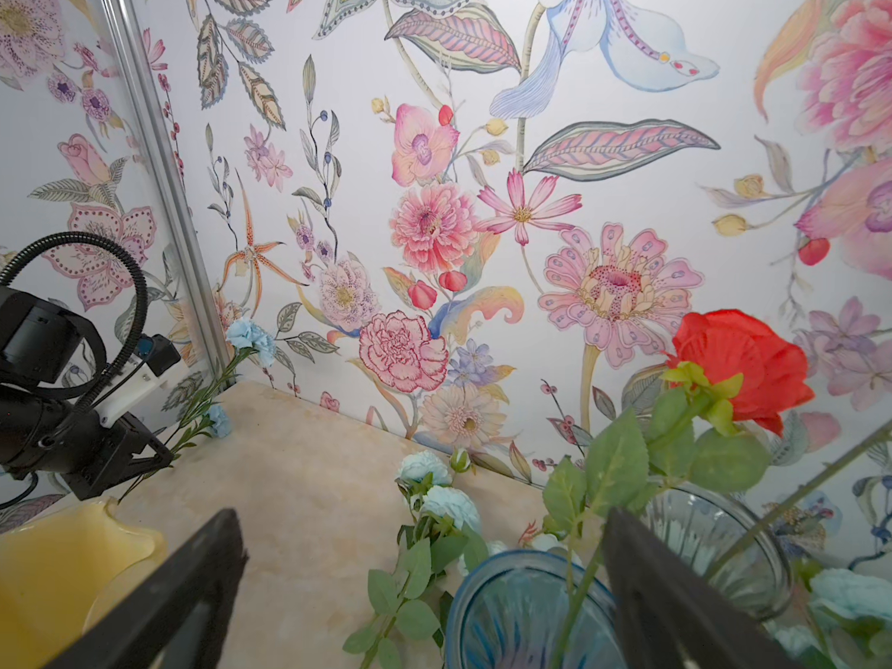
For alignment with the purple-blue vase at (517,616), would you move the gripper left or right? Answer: right
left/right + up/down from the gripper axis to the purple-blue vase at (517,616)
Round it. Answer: right: 6cm / down: 17cm
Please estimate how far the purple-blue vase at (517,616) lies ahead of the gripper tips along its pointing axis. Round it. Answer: 7cm
